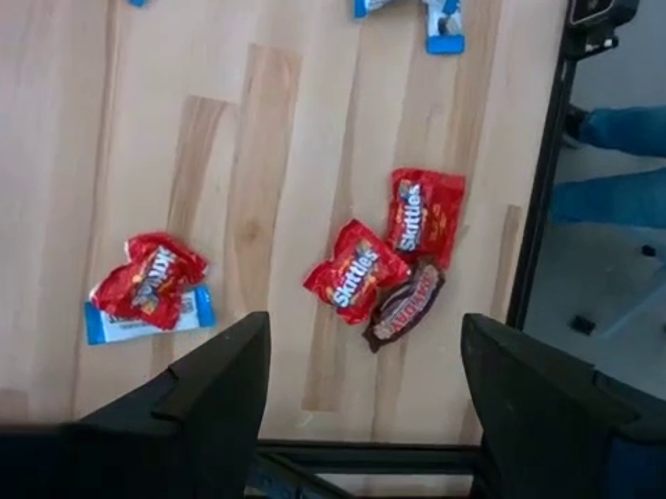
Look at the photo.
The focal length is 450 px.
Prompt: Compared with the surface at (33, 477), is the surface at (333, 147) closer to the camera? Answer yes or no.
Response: No

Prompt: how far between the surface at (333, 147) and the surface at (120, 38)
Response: Roughly 18.0 cm.

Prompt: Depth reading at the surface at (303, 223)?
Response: Maybe 37.8 cm.

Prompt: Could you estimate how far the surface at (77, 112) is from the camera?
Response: The depth is 32.9 cm.

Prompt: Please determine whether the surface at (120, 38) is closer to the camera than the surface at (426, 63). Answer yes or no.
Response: Yes

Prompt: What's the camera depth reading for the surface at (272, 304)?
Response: Estimated at 38.1 cm.

